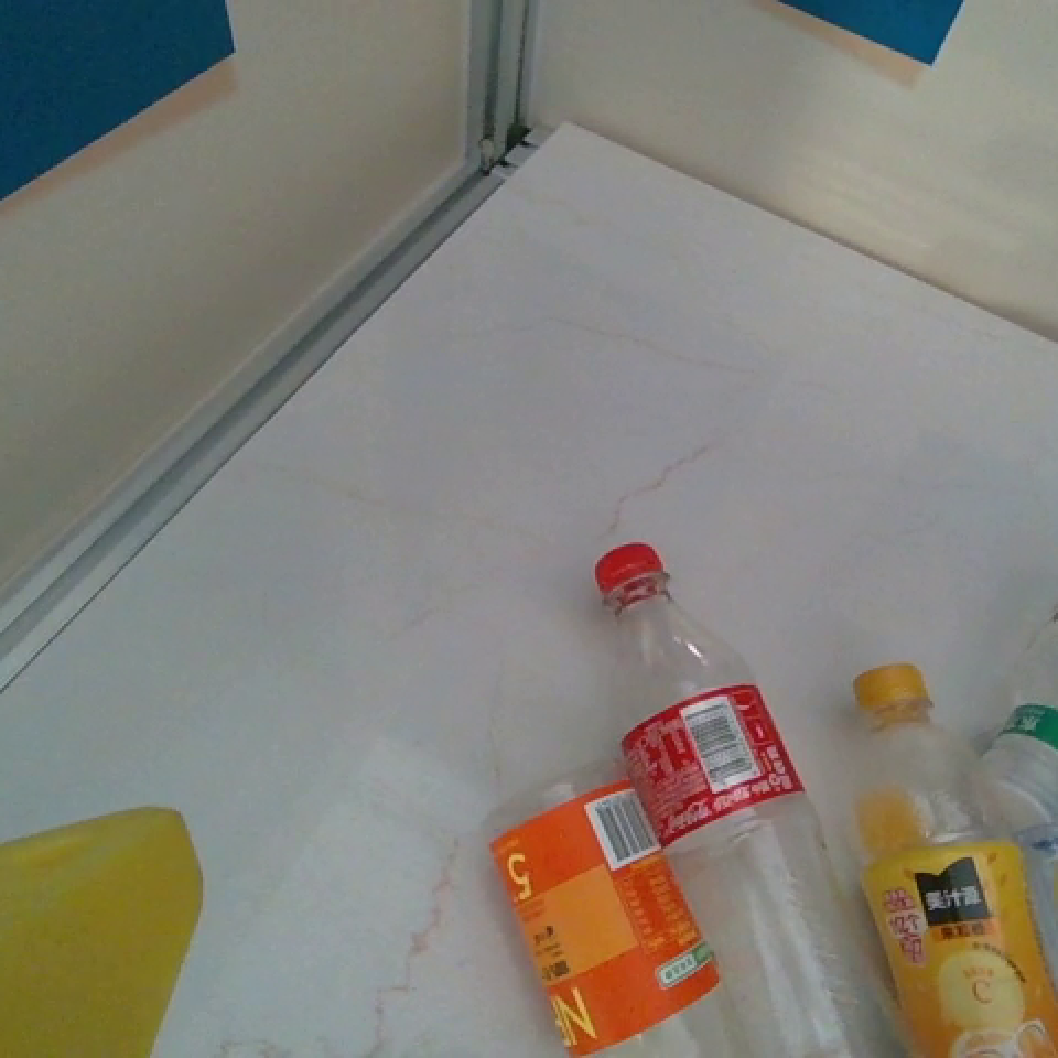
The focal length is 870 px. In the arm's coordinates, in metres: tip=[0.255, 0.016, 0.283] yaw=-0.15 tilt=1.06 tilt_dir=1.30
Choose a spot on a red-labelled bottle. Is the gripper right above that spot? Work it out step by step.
Red-labelled bottle: at (713, 772)
Where the gripper would land: (478, 1037)
Gap right in the picture ≈ 0.076 m
Gap up in the picture ≈ 0.082 m
Picture right, in the arm's axes = (cos(yaw), sin(yaw)) = (cos(-0.15), sin(-0.15)) = (0.989, -0.149)
Picture up, in the arm's axes = (-sin(yaw), cos(yaw)) = (0.149, 0.989)
Move = gap right × picture right + gap up × picture up = 0.076 × (0.989, -0.149) + 0.082 × (0.149, 0.989) = (0.087, 0.070) m
Target = tip + move = (0.255, 0.016) + (0.087, 0.070) = (0.342, 0.086) m
Distance to move = √(0.087² + 0.070²) = 0.112 m
Lined up (within 0.02 m)? 0.112 ≥ 0.02, so no
